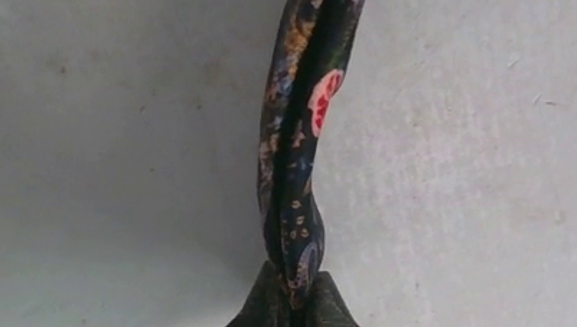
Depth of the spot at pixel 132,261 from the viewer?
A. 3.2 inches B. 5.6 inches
B
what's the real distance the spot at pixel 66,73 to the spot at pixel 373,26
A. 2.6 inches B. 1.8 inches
A
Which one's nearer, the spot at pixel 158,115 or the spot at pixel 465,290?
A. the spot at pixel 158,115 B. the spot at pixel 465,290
A
